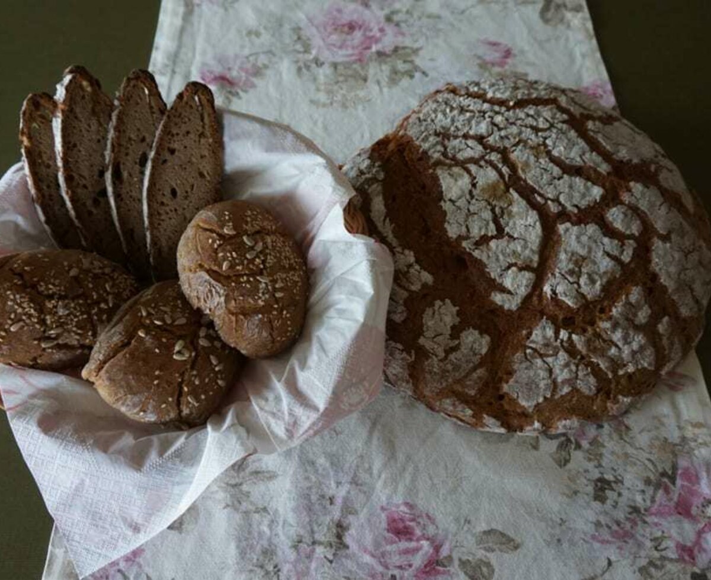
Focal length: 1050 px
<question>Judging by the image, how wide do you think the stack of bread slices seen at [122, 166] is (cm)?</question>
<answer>About 13.5 centimeters</answer>
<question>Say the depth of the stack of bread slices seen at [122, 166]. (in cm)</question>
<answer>About 69.9 centimeters</answer>
